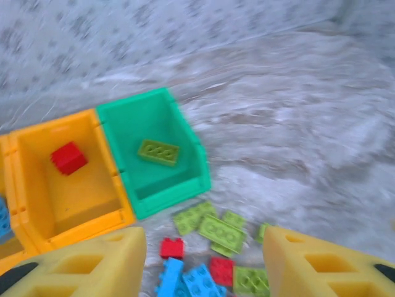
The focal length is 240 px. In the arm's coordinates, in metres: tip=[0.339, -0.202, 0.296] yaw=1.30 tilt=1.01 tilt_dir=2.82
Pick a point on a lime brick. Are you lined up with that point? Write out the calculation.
Lime brick: pixel (158, 151)
Spot straight below the gripper: (187, 282)
Offset right in the picture ≈ -0.055 m
Offset up in the picture ≈ 0.198 m
Picture right, in the arm's axes = (cos(yaw), sin(yaw)) = (cos(1.30), sin(1.30)) = (0.267, 0.964)
Picture up, in the arm's axes = (-sin(yaw), cos(yaw)) = (-0.964, 0.267)
Move = offset right * picture right + offset up * picture up = -0.055 * (0.267, 0.964) + 0.198 * (-0.964, 0.267) = (-0.206, 0.000) m
Target = tip + move = (0.339, -0.202) + (-0.206, 0.000) = (0.133, -0.202) m
Distance to move = sqrt((-0.206)^2 + 0.000^2) = 0.206 m
Lined up (within 0.02 m)? 0.206 >= 0.02, so no
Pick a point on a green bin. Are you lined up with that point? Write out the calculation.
Green bin: pixel (185, 185)
Spot straight below the gripper: (187, 282)
Offset right in the picture ≈ -0.007 m
Offset up in the picture ≈ 0.126 m
Picture right, in the arm's axes = (cos(yaw), sin(yaw)) = (cos(1.30), sin(1.30)) = (0.267, 0.964)
Picture up, in the arm's axes = (-sin(yaw), cos(yaw)) = (-0.964, 0.267)
Move = offset right * picture right + offset up * picture up = -0.007 * (0.267, 0.964) + 0.126 * (-0.964, 0.267) = (-0.123, 0.027) m
Target = tip + move = (0.339, -0.202) + (-0.123, 0.027) = (0.216, -0.175) m
Distance to move = sqrt((-0.123)^2 + 0.027^2) = 0.126 m
Lined up (within 0.02 m)? 0.126 >= 0.02, so no
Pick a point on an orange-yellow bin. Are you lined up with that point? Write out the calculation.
Orange-yellow bin: pixel (61, 207)
Spot straight below the gripper: (187, 282)
Offset right in the picture ≈ -0.194 m
Offset up in the picture ≈ 0.100 m
Picture right, in the arm's axes = (cos(yaw), sin(yaw)) = (cos(1.30), sin(1.30)) = (0.267, 0.964)
Picture up, in the arm's axes = (-sin(yaw), cos(yaw)) = (-0.964, 0.267)
Move = offset right * picture right + offset up * picture up = -0.194 * (0.267, 0.964) + 0.100 * (-0.964, 0.267) = (-0.148, -0.160) m
Target = tip + move = (0.339, -0.202) + (-0.148, -0.160) = (0.191, -0.362) m
Distance to move = sqrt((-0.148)^2 + (-0.160)^2) = 0.218 m
Lined up (within 0.02 m)? 0.218 >= 0.02, so no
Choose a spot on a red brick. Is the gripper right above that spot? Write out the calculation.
Red brick: pixel (68, 157)
Spot straight below the gripper: (187, 282)
Offset right in the picture ≈ -0.192 m
Offset up in the picture ≈ 0.169 m
Picture right, in the arm's axes = (cos(yaw), sin(yaw)) = (cos(1.30), sin(1.30)) = (0.267, 0.964)
Picture up, in the arm's axes = (-sin(yaw), cos(yaw)) = (-0.964, 0.267)
Move = offset right * picture right + offset up * picture up = -0.192 * (0.267, 0.964) + 0.169 * (-0.964, 0.267) = (-0.214, -0.140) m
Target = tip + move = (0.339, -0.202) + (-0.214, -0.140) = (0.125, -0.342) m
Distance to move = sqrt((-0.214)^2 + (-0.140)^2) = 0.256 m
Lined up (within 0.02 m)? 0.256 >= 0.02, so no
